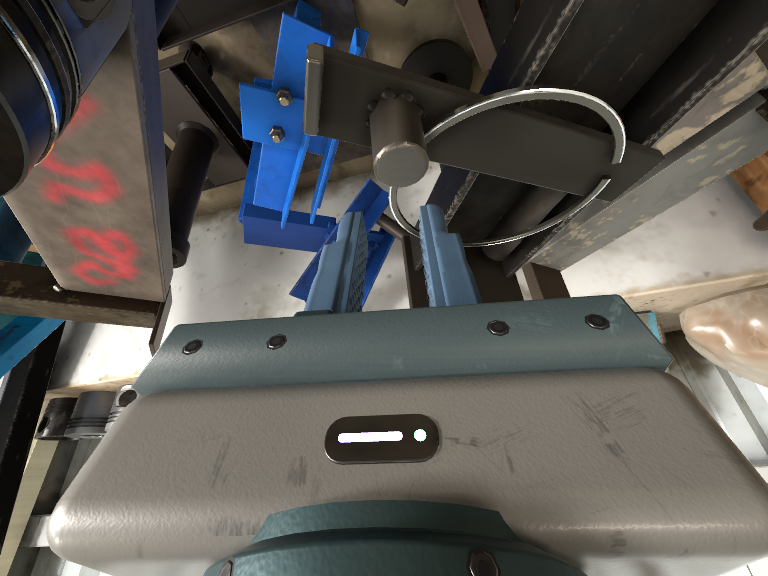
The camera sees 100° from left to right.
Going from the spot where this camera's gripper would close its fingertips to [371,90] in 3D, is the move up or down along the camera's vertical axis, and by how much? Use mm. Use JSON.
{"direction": "up", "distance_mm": 49}

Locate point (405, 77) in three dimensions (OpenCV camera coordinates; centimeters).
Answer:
(0.9, -8.4, 12.8)

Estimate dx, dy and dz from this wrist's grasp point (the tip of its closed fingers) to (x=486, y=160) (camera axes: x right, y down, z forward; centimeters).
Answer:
(4.8, -3.4, 0.3)

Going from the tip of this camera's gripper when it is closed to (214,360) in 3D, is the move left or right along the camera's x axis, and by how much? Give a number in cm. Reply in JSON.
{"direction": "left", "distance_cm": 4.3}

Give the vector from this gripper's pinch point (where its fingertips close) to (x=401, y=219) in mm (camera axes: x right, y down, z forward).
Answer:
(7, -12, 41)

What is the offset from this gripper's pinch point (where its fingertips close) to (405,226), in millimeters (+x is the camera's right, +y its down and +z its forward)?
(10, -9, 49)

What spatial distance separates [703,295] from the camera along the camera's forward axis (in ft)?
1.878

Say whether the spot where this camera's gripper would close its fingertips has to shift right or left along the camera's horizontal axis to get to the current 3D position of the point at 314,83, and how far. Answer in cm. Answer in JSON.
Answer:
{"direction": "left", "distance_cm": 2.9}

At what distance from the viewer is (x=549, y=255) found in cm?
34.4

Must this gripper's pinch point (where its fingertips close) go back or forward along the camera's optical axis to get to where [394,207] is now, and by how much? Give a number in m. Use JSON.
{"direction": "forward", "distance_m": 0.030}

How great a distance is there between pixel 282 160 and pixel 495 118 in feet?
1.139

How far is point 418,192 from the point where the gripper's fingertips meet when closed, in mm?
662

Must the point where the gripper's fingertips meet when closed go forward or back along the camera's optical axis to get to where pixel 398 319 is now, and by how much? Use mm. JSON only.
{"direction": "back", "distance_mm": 85}

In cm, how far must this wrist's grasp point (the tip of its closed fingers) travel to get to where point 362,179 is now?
74.6

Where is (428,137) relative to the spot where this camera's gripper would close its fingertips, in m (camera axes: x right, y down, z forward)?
(0.016, -0.037, -0.016)

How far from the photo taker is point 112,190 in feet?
0.912

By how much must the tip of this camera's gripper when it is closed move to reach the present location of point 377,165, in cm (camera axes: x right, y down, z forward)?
(-0.7, -1.6, -3.8)

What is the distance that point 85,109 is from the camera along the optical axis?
0.218 m

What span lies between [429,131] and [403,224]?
0.071m
